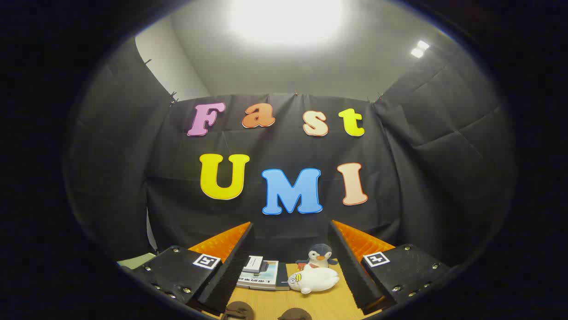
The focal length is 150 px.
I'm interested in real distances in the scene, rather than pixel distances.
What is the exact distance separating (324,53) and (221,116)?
6.216 feet

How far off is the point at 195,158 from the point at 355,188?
1.060 m

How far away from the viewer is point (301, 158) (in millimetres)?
928

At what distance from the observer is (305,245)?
2.408 ft

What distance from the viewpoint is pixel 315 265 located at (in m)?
0.460

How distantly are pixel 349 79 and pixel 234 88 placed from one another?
207.5cm

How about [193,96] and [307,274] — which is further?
[193,96]

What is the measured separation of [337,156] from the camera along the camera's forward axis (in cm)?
93.3

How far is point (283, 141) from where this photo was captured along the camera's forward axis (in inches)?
38.11

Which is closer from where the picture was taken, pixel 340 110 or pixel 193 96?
pixel 340 110

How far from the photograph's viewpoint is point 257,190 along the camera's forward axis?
0.853m

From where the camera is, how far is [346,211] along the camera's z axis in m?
0.798

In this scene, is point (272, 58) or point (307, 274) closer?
point (307, 274)

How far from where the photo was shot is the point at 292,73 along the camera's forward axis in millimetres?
2116

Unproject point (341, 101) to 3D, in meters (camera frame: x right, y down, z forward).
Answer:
(0.479, -0.580, 1.136)

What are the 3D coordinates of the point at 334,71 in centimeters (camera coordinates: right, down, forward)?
(79.8, -167.3, 196.4)

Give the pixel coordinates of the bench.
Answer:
[269, 306]

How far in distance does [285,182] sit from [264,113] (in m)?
0.588
